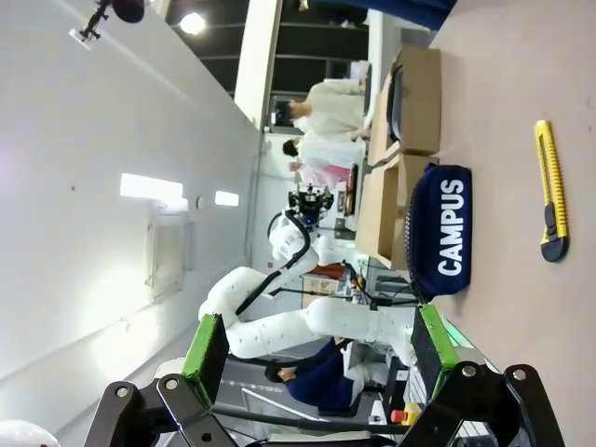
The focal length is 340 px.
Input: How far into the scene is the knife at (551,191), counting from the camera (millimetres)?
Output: 267 millimetres
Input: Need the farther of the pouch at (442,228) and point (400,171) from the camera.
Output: Point (400,171)
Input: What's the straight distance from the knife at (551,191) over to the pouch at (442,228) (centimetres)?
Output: 23.8 centimetres
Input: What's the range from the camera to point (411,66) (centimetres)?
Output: 64.5 centimetres
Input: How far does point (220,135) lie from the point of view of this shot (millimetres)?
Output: 4176 millimetres
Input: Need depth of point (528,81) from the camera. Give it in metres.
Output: 0.306 metres
